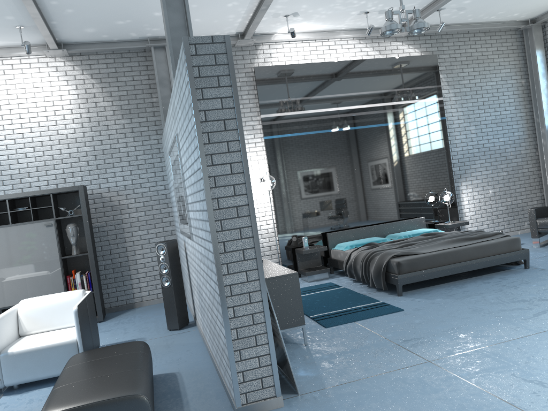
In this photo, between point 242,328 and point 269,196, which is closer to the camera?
point 242,328

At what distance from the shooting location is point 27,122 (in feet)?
22.7

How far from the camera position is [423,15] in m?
7.52

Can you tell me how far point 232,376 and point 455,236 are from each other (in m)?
4.53

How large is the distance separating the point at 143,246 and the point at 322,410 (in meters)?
4.90

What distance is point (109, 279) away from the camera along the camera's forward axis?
717 centimetres

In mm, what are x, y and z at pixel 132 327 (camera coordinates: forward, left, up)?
(6009, 1785, -1548)

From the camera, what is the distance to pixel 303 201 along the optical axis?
7.82m

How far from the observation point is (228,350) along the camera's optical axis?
122 inches

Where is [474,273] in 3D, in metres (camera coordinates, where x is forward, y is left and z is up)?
(6.31, -2.66, -0.91)

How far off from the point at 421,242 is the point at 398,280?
1.05 metres

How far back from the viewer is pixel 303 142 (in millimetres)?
7839

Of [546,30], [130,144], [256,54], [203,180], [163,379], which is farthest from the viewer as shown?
[546,30]

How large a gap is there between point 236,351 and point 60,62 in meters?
5.78

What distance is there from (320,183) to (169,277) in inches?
131

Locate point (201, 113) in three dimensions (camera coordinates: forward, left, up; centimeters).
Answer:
(307, 47, 59)

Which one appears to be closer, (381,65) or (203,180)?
(203,180)

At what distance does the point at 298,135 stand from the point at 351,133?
96cm

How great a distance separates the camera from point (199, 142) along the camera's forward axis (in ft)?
10.0

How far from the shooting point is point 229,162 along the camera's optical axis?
10.2 feet

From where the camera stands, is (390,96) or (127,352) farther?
(390,96)

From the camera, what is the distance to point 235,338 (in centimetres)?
311

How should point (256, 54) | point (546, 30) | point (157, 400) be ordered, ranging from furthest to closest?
point (546, 30) > point (256, 54) > point (157, 400)
